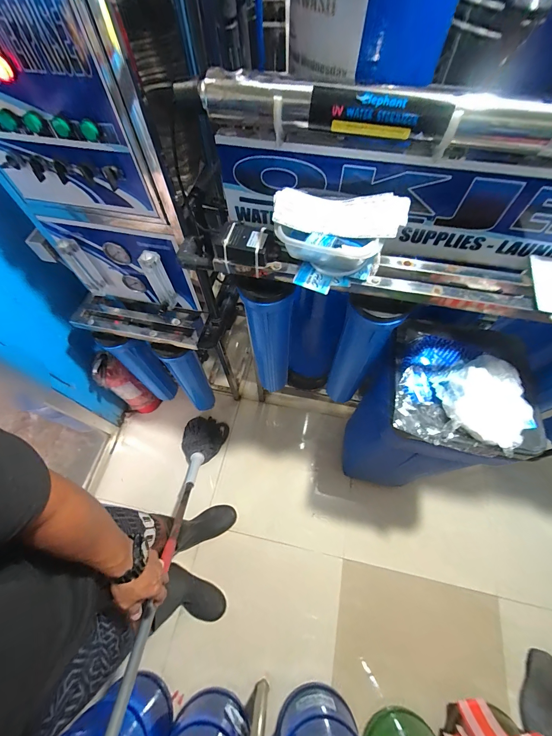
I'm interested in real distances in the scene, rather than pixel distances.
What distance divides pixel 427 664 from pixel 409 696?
12.1cm

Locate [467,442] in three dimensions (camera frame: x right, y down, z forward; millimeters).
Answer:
(411, 160, 640)

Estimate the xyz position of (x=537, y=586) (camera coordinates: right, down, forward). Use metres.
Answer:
(1.189, 0.997, 1.355)

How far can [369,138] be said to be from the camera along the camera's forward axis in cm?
43.3

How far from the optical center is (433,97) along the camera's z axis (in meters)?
0.380

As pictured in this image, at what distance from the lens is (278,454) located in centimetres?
138.7

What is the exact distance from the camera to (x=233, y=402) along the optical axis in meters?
1.475

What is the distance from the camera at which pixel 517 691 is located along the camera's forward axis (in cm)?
101.6

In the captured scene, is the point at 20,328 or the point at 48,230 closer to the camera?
the point at 48,230

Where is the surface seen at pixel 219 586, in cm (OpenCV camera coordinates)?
(-22.3, 85.9, 116.8)

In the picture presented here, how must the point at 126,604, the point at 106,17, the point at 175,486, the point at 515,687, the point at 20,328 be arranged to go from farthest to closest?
the point at 175,486 → the point at 515,687 → the point at 20,328 → the point at 106,17 → the point at 126,604

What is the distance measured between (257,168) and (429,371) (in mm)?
560

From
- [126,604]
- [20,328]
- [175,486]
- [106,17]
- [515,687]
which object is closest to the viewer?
[126,604]

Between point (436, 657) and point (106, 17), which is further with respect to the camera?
point (436, 657)

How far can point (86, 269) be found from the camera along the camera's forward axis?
30.66 inches

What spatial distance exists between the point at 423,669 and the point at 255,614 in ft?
2.175

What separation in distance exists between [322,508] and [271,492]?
297 millimetres

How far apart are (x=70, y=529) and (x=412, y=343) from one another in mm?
739

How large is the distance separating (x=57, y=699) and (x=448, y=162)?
980 mm

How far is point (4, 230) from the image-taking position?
2.419 feet

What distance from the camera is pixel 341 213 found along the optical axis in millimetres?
506

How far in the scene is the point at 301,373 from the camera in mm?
1238
